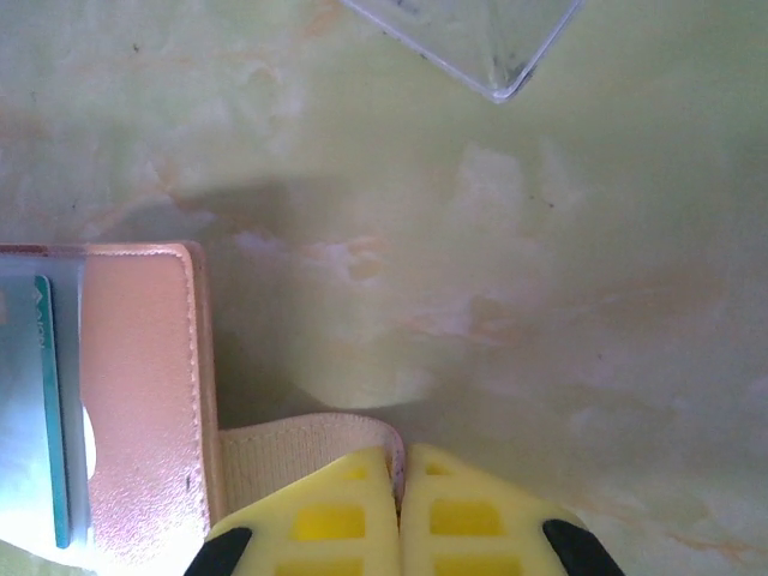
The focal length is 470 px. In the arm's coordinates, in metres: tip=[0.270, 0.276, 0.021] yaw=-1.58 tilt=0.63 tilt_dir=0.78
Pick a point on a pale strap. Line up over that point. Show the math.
Pale strap: at (294, 450)
Going straight down, the gripper lands at: (413, 457)
Error right in the image ≈ -0.029 m
Error up in the image ≈ -0.001 m
Image right, in the arm's axes = (cos(yaw), sin(yaw)) = (cos(-1.58), sin(-1.58)) = (-0.009, -1.000)
Image up, in the arm's axes = (-sin(yaw), cos(yaw)) = (1.000, -0.009)
Move = error right × image right + error up × image up = -0.029 × (-0.009, -1.000) + (-0.001) × (1.000, -0.009) = (-0.001, 0.029) m
Goal = tip + move = (0.270, 0.276) + (-0.001, 0.029) = (0.269, 0.305) m
Length of the move = √((-0.001)² + 0.029²) = 0.029 m
Lined up before moving (within 0.02 m)? 0.029 ≥ 0.02, so no
